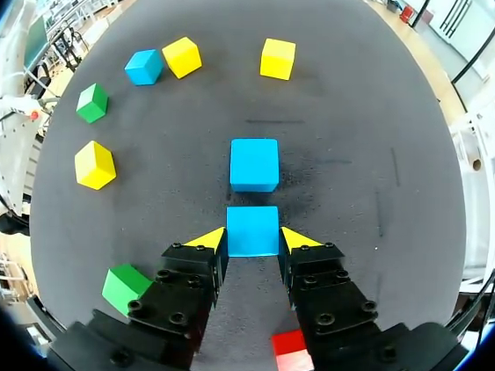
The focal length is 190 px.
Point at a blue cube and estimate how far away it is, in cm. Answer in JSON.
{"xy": [253, 230], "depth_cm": 10.2}
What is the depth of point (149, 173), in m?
0.139
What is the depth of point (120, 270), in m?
0.093
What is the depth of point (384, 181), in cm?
14.7
